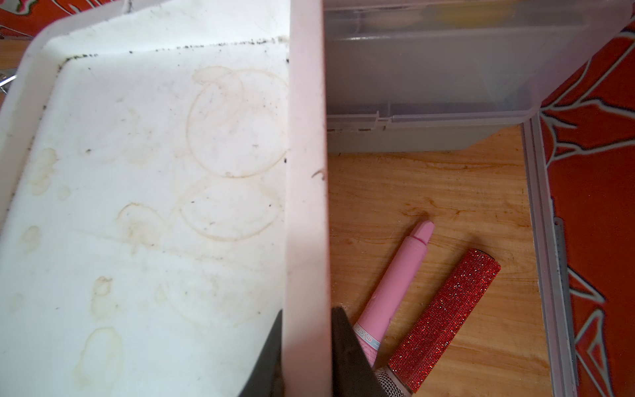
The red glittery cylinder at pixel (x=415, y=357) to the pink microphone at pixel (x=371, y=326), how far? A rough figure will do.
6 centimeters
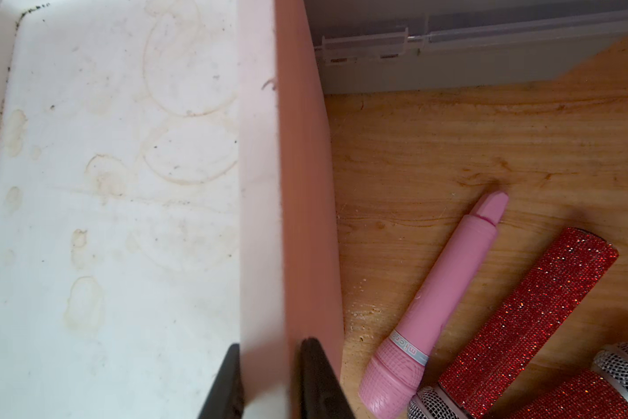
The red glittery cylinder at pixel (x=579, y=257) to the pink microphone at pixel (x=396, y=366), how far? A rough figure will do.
18 centimeters
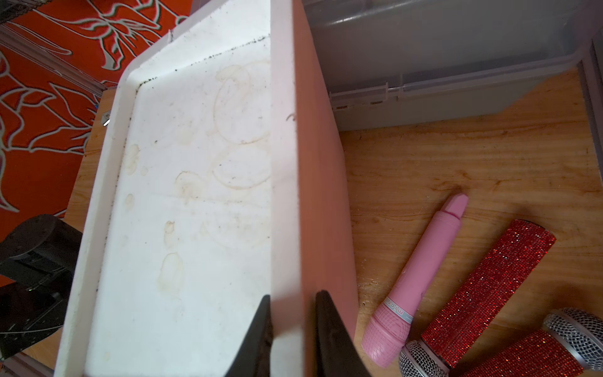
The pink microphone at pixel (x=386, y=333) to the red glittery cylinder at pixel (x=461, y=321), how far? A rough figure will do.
9 centimeters
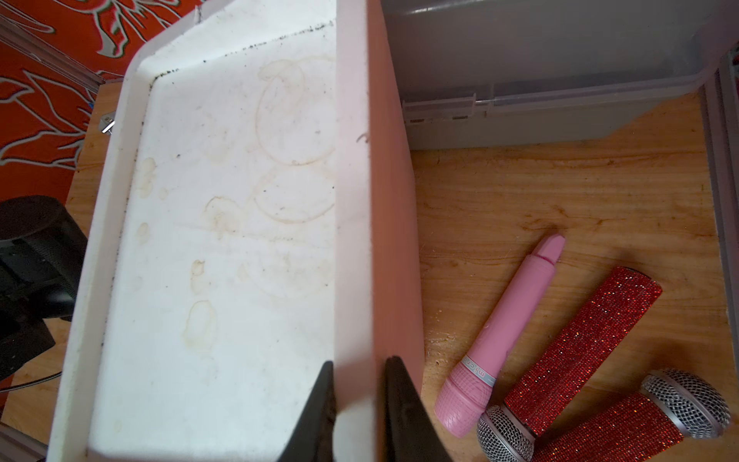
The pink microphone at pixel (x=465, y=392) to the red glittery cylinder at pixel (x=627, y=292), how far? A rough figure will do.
19 centimeters
